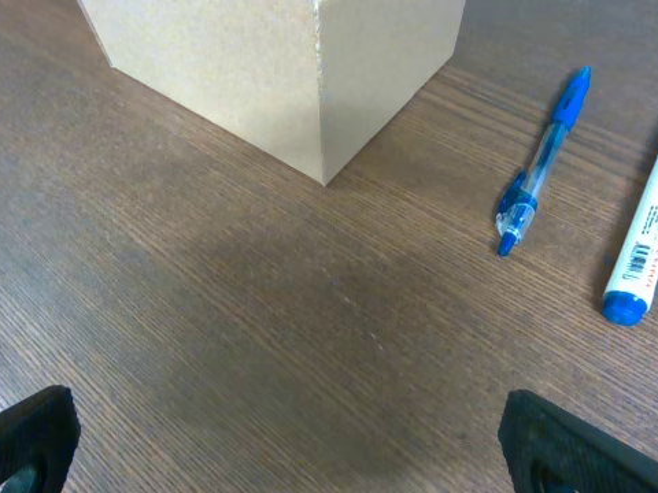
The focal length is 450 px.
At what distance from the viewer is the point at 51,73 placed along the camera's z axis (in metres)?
0.305

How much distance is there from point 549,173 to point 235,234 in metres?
0.167

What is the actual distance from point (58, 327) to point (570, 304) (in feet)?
0.773

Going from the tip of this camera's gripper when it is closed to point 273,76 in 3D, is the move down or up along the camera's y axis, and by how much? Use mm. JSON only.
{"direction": "up", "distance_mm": 110}

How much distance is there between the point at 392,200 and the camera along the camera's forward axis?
235 millimetres

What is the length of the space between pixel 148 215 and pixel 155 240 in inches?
0.70

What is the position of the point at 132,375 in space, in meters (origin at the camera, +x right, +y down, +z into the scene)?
(-0.087, 0.058, 0.190)

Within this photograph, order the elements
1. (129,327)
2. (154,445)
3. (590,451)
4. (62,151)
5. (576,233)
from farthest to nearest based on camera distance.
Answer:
(62,151), (576,233), (129,327), (154,445), (590,451)

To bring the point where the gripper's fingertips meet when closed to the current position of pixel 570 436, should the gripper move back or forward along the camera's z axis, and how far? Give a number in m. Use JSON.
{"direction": "back", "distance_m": 0.018}

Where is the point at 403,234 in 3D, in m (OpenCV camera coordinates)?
(0.036, -0.006, 0.225)

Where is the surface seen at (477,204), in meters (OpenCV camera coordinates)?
(0.075, -0.021, 0.233)

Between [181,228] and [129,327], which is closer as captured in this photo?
[129,327]

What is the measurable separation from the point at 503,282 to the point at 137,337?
170mm

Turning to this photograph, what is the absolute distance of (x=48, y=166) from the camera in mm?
257

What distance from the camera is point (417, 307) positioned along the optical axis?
0.670 ft

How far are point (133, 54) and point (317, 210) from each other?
0.531 ft

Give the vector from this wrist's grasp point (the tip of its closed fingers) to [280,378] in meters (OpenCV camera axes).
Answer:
(-0.012, 0.022, 0.094)

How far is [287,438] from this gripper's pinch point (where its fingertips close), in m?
0.092

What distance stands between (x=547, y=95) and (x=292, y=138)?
0.158 m

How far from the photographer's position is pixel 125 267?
0.718 ft

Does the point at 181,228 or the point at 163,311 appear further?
the point at 181,228

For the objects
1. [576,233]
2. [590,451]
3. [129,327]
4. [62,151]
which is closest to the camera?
[590,451]

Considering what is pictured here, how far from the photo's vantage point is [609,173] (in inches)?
9.47

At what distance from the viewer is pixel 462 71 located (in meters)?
0.287

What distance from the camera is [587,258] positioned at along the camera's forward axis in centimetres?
21.5

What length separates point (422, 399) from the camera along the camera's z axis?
0.183m
